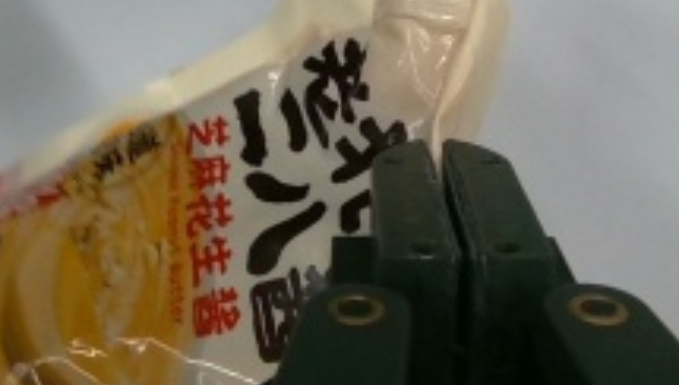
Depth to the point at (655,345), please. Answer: 0.063 m
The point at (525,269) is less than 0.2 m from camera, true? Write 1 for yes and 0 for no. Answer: 1
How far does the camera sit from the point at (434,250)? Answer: 0.078 m
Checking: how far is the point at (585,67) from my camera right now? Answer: 0.182 m
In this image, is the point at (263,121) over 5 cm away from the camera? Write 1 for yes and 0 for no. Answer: 1
